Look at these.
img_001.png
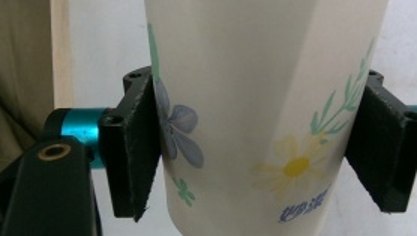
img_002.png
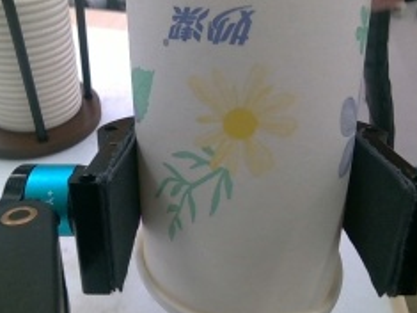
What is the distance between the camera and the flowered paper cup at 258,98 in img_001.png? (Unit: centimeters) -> Relative to the camera, the flowered paper cup at 258,98 in img_001.png sits at a depth of 6.6 centimeters.
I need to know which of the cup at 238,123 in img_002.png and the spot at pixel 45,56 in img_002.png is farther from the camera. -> When the cup at 238,123 in img_002.png and the spot at pixel 45,56 in img_002.png are compared by camera distance, the farther is the spot at pixel 45,56 in img_002.png.
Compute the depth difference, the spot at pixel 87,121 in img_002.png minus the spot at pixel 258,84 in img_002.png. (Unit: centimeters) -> With the spot at pixel 258,84 in img_002.png set to zero depth, the spot at pixel 87,121 in img_002.png sits at 23.7 centimeters.
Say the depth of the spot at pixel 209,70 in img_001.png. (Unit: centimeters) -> The spot at pixel 209,70 in img_001.png appears at a camera distance of 6.5 centimeters.
